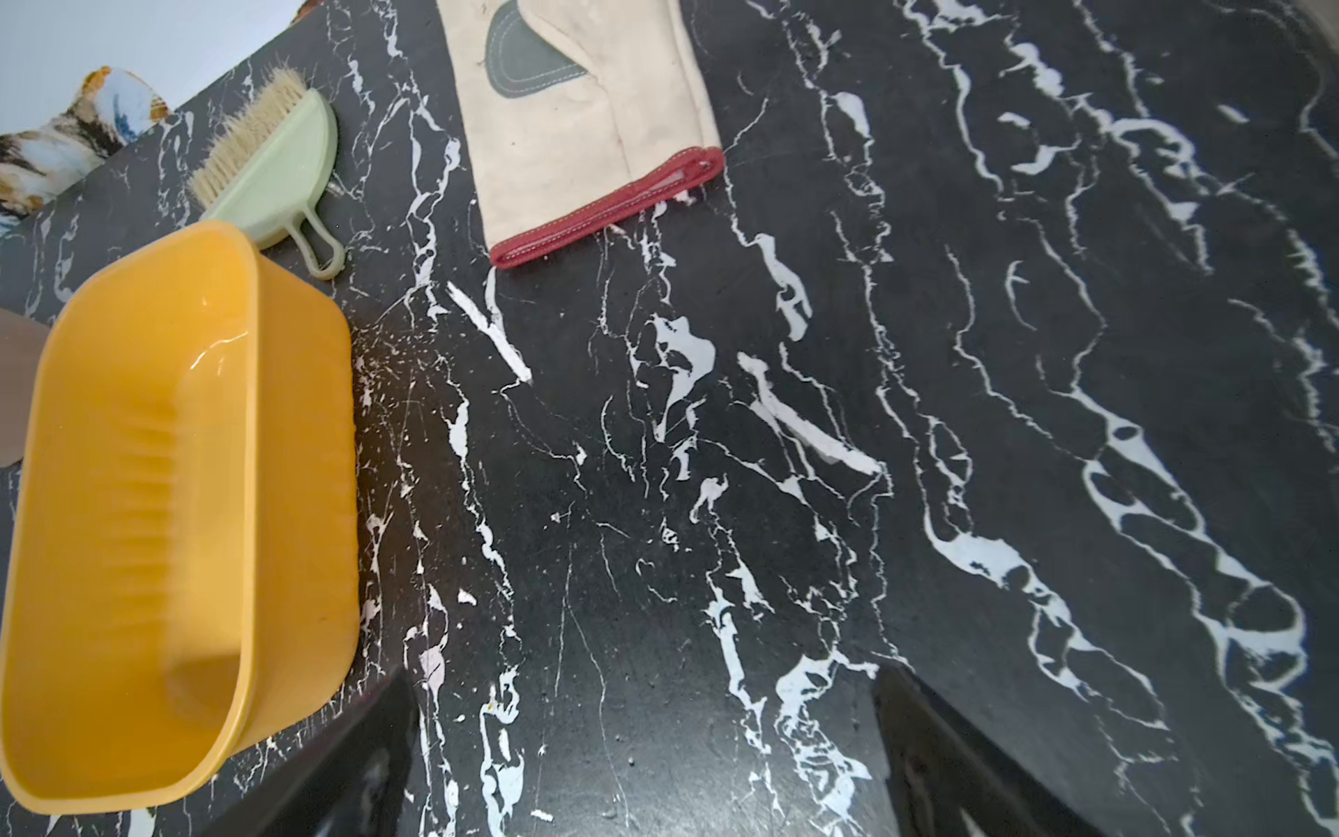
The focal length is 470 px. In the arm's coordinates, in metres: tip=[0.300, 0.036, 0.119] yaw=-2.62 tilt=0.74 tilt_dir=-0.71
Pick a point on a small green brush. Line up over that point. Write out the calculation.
Small green brush: pixel (258, 184)
Where the gripper would land: (728, 611)
Offset right in the image ~ -0.313 m
Offset up in the image ~ 0.249 m
Image right, in the arm's axes = (cos(yaw), sin(yaw)) = (cos(-2.62), sin(-2.62)) = (-0.867, -0.498)
Image up, in the arm's axes = (-sin(yaw), cos(yaw)) = (0.498, -0.867)
Move = offset right * image right + offset up * image up = -0.313 * (-0.867, -0.498) + 0.249 * (0.498, -0.867) = (0.395, -0.060) m
New position = tip + move = (0.300, 0.036) + (0.395, -0.060) = (0.695, -0.024) m
Distance to move = sqrt(0.395**2 + (-0.060)**2) = 0.400 m
Already lined up (within 0.02 m)? 0.400 >= 0.02, so no
